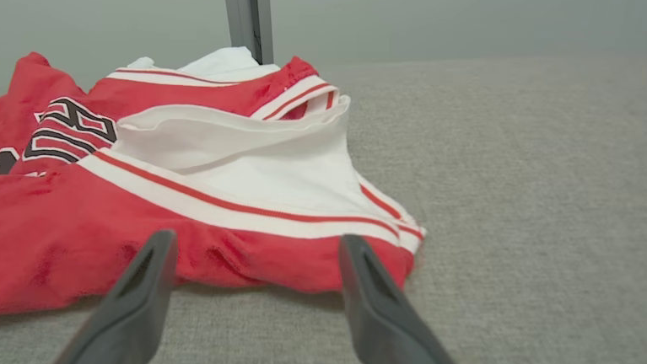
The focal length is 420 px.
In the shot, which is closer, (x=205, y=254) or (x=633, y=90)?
(x=205, y=254)

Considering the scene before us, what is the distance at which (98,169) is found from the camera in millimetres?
189

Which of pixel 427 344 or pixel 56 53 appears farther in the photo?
pixel 56 53

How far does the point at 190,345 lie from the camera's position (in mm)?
142

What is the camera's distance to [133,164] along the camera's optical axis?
190mm

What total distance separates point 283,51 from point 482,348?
1.926 feet

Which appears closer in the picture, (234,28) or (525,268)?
(525,268)

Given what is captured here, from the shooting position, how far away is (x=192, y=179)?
18.9 cm

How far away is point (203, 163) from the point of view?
199 mm

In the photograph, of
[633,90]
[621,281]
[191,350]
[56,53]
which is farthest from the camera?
[56,53]

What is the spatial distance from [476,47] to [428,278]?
1.861 ft

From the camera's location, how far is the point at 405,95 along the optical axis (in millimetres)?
311

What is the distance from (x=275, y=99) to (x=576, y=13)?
54.1 centimetres

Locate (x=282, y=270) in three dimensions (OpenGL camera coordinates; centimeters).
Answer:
(-1.6, -3.3, -15.3)

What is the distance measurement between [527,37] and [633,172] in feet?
1.558

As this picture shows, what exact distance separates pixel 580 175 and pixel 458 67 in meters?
0.161

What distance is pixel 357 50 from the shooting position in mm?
661

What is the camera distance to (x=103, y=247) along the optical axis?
150 millimetres

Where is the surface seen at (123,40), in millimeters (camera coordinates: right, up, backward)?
(-314, 224, -635)

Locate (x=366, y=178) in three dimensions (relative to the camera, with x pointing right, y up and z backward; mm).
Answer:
(22, 2, -223)

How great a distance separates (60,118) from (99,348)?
0.216 m

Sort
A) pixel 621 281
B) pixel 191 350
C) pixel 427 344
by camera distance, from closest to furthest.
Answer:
pixel 427 344 → pixel 191 350 → pixel 621 281

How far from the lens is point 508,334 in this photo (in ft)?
0.499
